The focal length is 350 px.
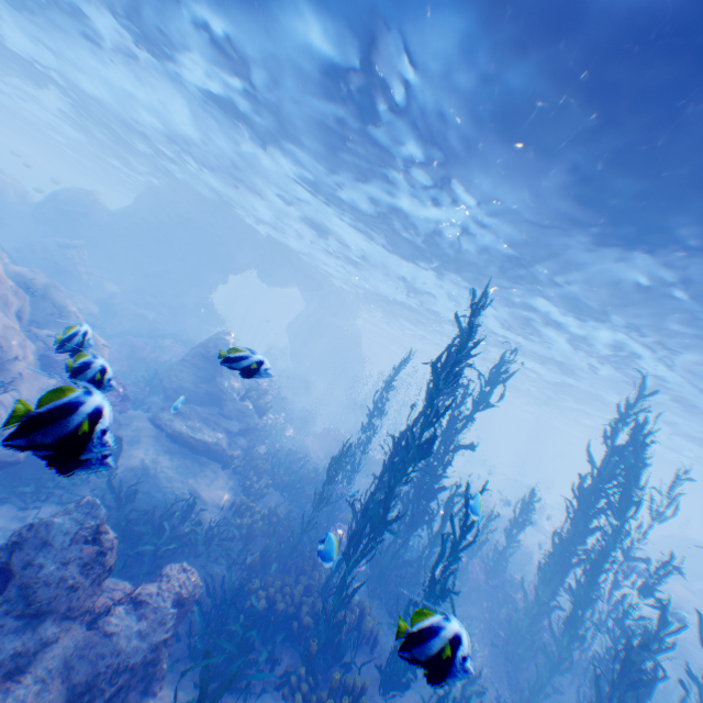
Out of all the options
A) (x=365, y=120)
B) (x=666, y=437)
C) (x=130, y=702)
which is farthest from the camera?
(x=666, y=437)

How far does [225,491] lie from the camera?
11477mm

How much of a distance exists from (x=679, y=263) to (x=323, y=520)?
13452 millimetres

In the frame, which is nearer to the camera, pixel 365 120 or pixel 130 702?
pixel 130 702

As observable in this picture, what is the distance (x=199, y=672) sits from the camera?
6.48m

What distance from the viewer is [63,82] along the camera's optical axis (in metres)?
20.2

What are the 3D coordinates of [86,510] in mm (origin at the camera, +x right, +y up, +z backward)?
(-4098, -2452, -5430)

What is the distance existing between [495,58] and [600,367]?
19.8 meters

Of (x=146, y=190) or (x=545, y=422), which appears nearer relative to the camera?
(x=146, y=190)

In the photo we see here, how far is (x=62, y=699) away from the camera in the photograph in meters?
4.47

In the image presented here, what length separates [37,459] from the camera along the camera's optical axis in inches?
358

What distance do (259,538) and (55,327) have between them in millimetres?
10275

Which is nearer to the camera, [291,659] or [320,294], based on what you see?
[291,659]

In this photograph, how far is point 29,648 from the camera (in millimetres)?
4387

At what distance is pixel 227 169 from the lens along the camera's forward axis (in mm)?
20391

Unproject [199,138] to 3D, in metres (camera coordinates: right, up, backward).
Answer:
(-7.87, 11.00, -18.19)

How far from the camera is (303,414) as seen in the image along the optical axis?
30469 mm

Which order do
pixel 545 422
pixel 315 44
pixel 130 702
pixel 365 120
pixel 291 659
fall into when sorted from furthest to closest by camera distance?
1. pixel 545 422
2. pixel 365 120
3. pixel 315 44
4. pixel 291 659
5. pixel 130 702

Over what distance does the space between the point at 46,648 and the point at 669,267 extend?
1569cm

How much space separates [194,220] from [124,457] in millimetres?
23171

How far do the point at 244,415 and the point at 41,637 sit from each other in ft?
32.2

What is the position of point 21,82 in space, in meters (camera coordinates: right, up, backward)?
(-22.60, 18.39, -24.06)

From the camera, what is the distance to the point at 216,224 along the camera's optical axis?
28984mm
